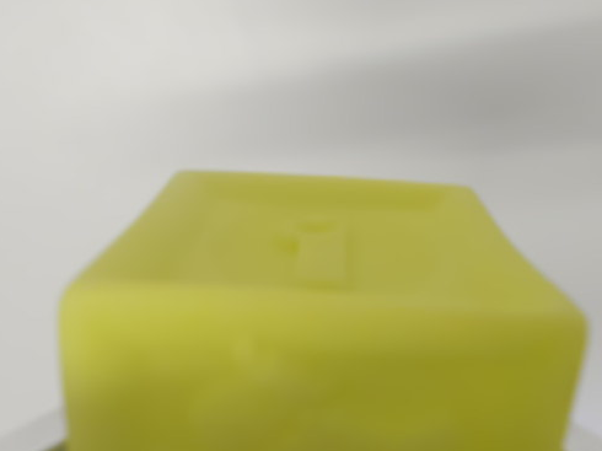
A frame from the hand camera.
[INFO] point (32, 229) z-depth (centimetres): 38.2
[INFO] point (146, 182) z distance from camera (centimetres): 36.8
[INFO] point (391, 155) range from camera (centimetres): 35.5
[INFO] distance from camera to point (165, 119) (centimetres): 35.3
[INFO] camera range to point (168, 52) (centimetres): 34.0
